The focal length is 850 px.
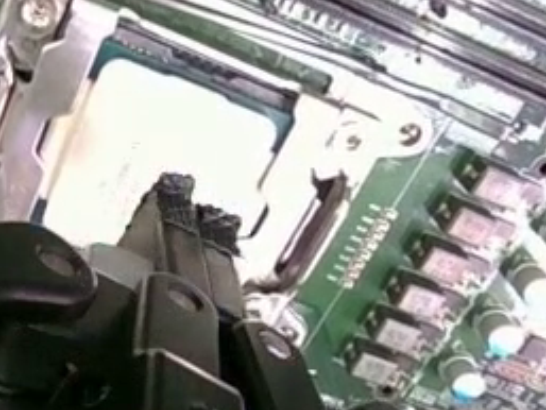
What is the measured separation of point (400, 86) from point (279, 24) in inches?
1.14

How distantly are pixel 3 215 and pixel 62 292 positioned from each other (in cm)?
8.1

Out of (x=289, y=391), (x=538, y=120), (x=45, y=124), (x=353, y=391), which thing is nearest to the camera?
(x=289, y=391)

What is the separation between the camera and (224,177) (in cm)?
18.1

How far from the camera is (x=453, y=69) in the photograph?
0.185 metres

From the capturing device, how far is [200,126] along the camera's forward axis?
0.175 meters

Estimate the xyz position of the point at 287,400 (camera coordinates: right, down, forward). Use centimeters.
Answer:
(0.2, 2.6, 11.1)

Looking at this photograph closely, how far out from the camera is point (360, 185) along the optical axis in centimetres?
18.9

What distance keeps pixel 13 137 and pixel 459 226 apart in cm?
9.8

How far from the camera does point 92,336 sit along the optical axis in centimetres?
10.7

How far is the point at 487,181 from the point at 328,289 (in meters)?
0.043

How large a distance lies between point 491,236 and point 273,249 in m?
0.049

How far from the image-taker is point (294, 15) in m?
0.175

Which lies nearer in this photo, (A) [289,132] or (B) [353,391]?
(A) [289,132]

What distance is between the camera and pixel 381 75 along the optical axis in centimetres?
18.3

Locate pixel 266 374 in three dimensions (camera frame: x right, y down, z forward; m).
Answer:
(-0.001, 0.023, 0.114)

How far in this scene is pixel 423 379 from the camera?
22.1 cm

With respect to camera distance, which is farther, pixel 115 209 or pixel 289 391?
pixel 115 209

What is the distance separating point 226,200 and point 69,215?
3.4 cm

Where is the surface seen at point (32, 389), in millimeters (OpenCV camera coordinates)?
(-30, 23, 103)

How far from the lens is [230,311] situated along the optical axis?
5.11 inches

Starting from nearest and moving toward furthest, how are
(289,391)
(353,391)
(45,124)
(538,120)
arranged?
(289,391)
(45,124)
(538,120)
(353,391)
